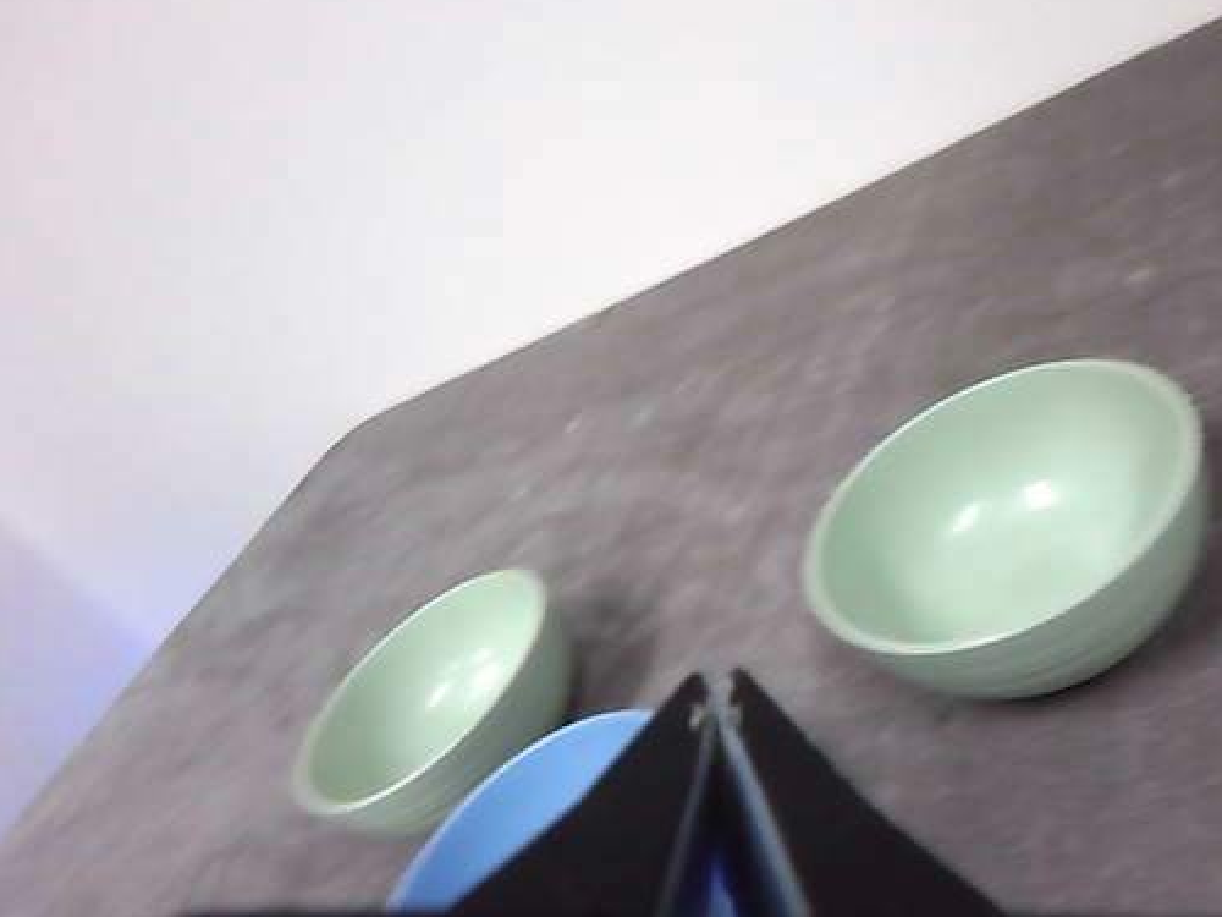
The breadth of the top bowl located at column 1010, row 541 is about 0.14 m.
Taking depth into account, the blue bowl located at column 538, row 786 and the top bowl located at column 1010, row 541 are 0.20 m apart.
